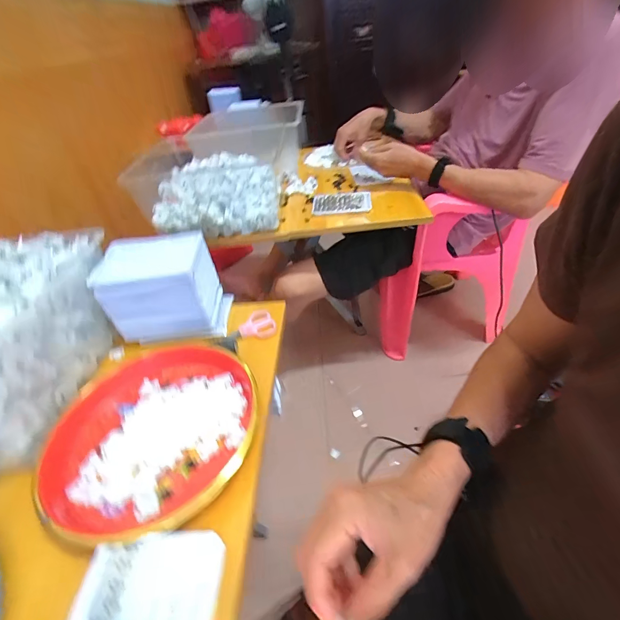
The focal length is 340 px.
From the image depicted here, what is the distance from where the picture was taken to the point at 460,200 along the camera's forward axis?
721 millimetres

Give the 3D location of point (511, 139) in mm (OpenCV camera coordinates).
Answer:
(435, -368, 734)

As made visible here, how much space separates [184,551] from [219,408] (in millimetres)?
143

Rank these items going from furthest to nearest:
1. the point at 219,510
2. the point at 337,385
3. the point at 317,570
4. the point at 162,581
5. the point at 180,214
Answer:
the point at 337,385 → the point at 180,214 → the point at 219,510 → the point at 162,581 → the point at 317,570

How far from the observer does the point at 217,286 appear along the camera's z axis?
1.786 feet

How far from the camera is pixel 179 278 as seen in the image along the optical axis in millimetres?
429

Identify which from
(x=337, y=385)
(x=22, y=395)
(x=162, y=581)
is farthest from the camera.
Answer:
(x=337, y=385)

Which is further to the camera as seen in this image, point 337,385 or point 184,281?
point 337,385

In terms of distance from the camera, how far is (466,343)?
105.2 centimetres

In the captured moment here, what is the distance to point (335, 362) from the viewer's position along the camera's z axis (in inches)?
41.82

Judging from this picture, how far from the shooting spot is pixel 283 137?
2.961 ft

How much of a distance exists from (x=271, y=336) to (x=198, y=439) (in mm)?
169

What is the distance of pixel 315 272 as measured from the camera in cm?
78.7

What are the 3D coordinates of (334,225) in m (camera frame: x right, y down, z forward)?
(0.053, -0.179, 0.720)

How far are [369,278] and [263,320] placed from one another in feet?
1.441

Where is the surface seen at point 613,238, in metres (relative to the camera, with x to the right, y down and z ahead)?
(0.175, -0.041, 0.196)

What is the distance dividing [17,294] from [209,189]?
42.9cm

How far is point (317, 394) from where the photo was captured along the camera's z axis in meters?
0.985

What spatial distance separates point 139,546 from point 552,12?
1275 millimetres

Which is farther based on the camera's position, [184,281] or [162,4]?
[162,4]

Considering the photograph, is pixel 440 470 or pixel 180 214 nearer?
pixel 440 470

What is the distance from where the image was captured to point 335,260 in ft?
2.690

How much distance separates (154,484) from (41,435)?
0.150 meters
